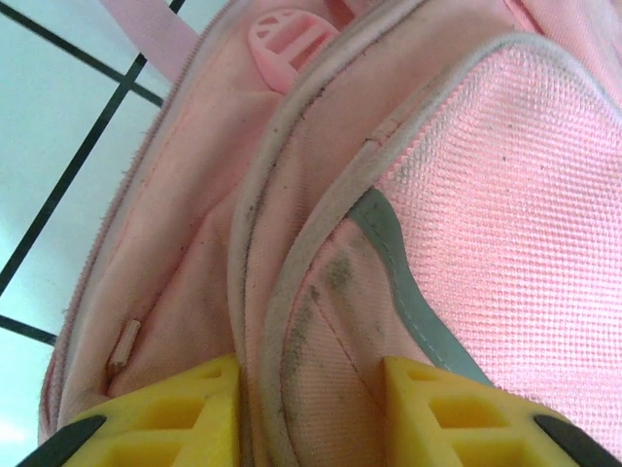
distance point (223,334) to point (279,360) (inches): 0.7
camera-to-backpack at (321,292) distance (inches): 3.1
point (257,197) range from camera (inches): 3.1
